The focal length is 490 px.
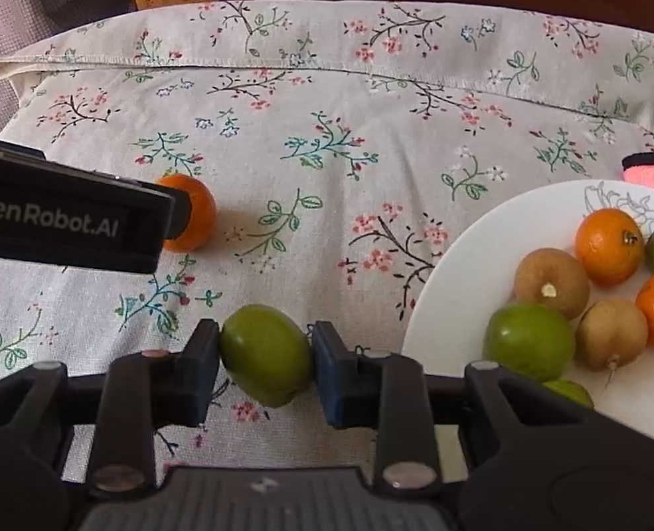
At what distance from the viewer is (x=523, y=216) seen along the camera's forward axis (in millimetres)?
201

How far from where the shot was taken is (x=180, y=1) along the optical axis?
452 millimetres

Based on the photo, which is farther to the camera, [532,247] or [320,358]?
[532,247]

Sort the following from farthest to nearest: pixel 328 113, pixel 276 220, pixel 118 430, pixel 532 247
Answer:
1. pixel 328 113
2. pixel 276 220
3. pixel 532 247
4. pixel 118 430

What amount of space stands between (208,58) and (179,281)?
0.17 meters

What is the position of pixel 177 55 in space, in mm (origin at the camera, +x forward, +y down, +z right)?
(295, -139, -97)

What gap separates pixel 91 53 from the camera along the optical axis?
0.972 feet

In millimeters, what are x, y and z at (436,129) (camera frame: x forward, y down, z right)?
(255, -71, 60)

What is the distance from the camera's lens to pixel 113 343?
18.3cm

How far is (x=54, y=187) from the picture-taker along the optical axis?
8.4 cm

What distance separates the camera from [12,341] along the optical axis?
181mm

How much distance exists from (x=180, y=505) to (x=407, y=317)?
14.5 centimetres

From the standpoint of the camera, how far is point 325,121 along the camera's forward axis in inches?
10.22

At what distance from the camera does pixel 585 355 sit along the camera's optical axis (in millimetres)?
159

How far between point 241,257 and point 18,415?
14.6 centimetres

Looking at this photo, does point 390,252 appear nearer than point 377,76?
Yes

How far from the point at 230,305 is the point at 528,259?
11.6 cm

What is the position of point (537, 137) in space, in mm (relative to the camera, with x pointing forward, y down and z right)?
(255, -69, 121)

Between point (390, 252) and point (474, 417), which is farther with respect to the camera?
point (390, 252)

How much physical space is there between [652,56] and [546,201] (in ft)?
0.59

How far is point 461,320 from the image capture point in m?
0.18

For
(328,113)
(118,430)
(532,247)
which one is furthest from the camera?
(328,113)
